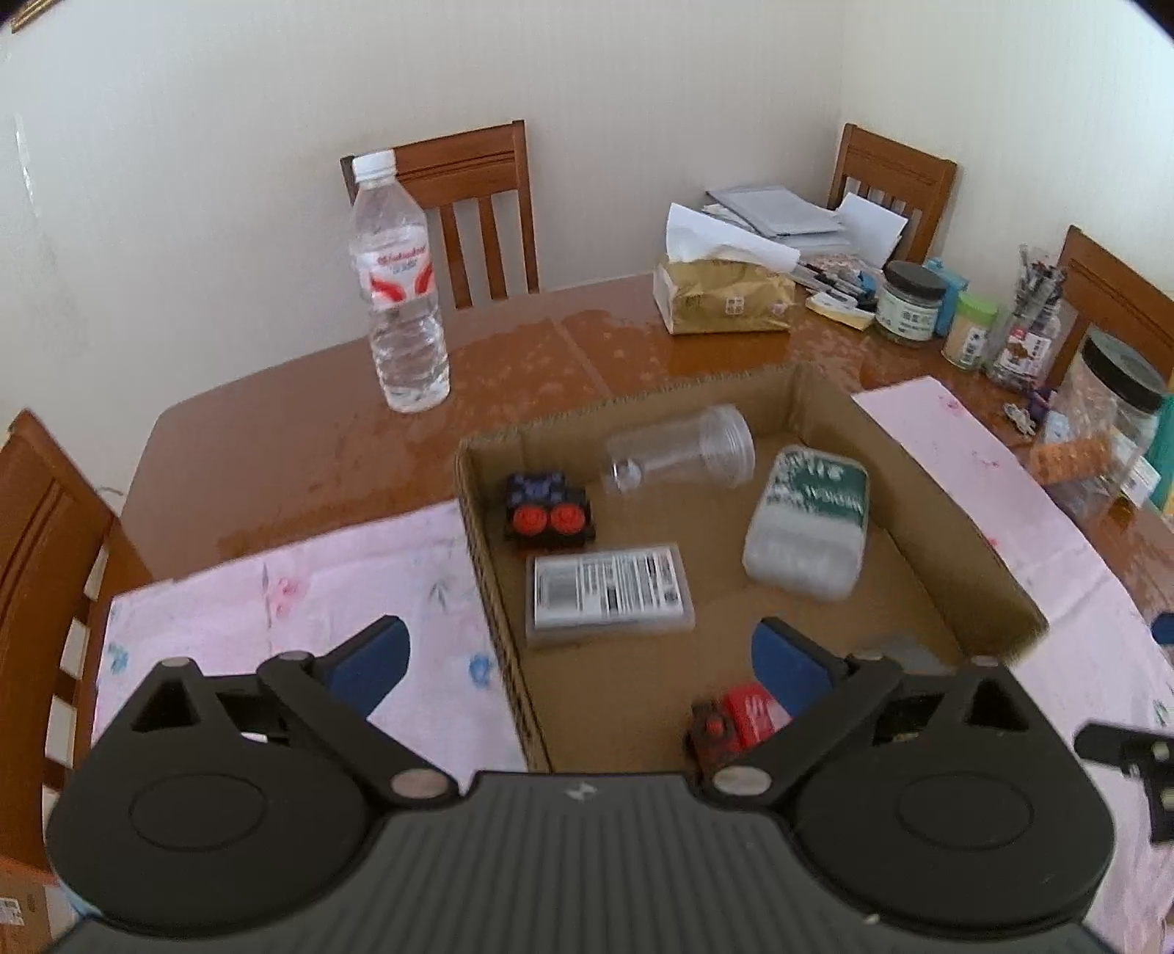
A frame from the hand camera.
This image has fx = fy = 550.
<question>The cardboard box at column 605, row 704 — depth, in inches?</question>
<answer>~10.0 inches</answer>
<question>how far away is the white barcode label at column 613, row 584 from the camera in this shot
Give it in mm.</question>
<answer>~288 millimeters</answer>
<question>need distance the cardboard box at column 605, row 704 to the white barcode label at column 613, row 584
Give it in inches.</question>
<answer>~2.6 inches</answer>
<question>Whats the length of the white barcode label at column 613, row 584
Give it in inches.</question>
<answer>~3.0 inches</answer>
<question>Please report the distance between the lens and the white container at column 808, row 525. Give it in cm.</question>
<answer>~26.5 centimeters</answer>
